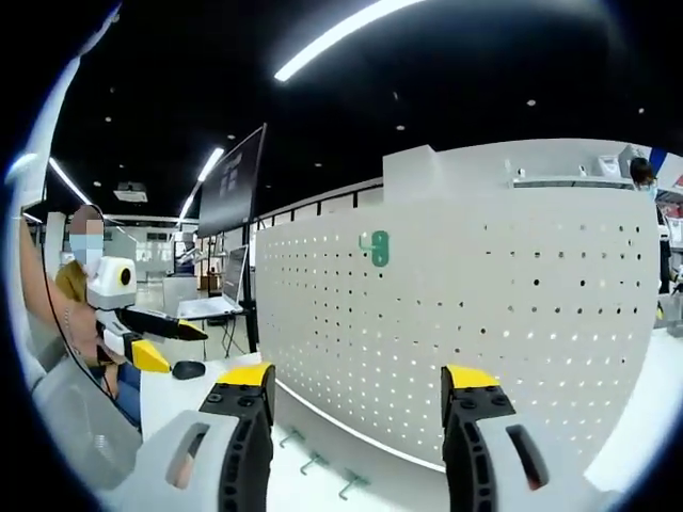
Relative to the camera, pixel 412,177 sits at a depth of 2.76 meters.
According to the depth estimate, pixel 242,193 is 0.67 meters from the camera.
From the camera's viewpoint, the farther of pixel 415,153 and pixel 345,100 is pixel 415,153.
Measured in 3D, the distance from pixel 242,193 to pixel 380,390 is 0.70 meters.
